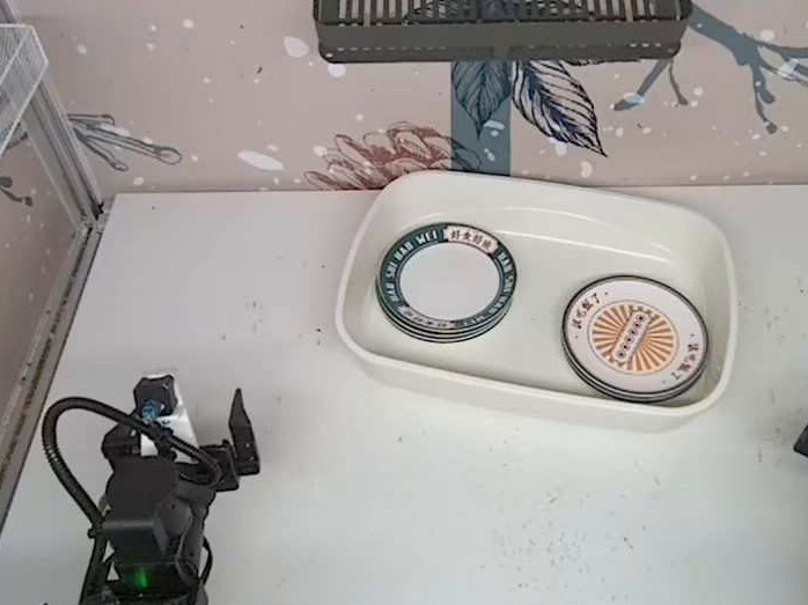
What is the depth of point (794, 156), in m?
1.225
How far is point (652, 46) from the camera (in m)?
0.930
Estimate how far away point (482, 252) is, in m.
1.135
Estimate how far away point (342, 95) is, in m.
1.141
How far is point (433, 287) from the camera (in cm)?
110.0
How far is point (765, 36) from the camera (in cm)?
108.5
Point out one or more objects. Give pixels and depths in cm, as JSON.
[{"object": "green rim plate", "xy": [448, 281], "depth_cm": 110.6}]
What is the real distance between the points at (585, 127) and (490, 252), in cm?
23.9
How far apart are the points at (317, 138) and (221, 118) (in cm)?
13.5
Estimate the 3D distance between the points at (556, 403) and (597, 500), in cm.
12.0
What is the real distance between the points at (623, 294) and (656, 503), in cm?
27.3
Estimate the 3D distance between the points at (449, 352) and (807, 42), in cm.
60.9
